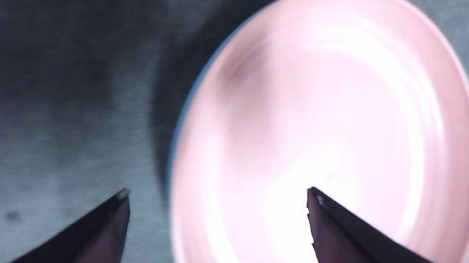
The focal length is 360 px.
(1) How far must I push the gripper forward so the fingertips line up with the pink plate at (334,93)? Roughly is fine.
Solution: 10 cm
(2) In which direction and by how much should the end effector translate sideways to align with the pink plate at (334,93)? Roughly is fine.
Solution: right by 7 cm
